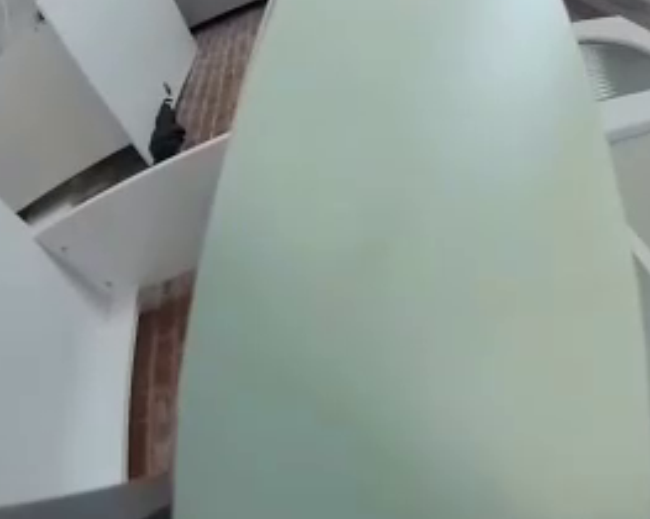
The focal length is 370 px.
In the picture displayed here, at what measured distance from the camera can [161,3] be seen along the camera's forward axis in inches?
65.68

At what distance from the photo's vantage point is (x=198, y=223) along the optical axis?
71.1 centimetres

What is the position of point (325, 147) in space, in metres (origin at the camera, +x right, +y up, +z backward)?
(0.000, 0.017, -0.057)

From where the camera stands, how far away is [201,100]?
152.8 cm

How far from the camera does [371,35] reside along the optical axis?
65 mm

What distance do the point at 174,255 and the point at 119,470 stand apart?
0.413 m

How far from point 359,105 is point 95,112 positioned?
1.313 m

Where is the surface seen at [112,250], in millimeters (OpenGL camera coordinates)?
(-427, 19, -726)

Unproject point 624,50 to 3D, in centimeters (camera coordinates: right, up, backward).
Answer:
(43.7, 33.2, -41.2)

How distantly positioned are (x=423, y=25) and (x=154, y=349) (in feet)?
2.871

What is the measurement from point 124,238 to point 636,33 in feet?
3.212

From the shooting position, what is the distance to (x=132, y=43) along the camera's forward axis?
4.231 ft

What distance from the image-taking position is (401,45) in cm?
6.2

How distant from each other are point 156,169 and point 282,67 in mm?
621

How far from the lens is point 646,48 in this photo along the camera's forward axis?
39.0 centimetres

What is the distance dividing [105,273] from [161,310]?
0.520 feet

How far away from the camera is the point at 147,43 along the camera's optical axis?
1.419 metres

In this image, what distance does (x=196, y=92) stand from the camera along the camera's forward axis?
1607 mm
